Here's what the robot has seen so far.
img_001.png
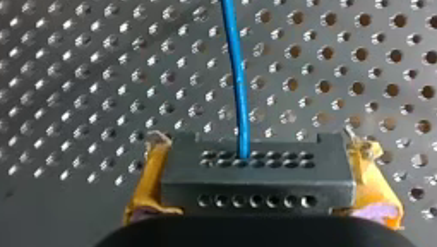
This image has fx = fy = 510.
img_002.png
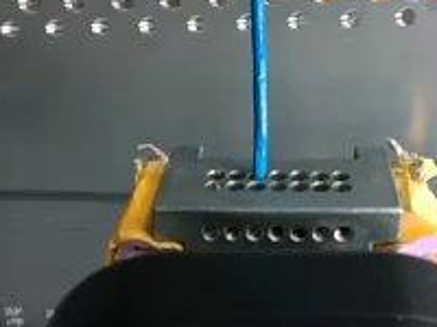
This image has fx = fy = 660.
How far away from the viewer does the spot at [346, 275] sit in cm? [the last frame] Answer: 8.3 cm
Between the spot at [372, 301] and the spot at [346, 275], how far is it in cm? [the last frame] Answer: 0.5 cm
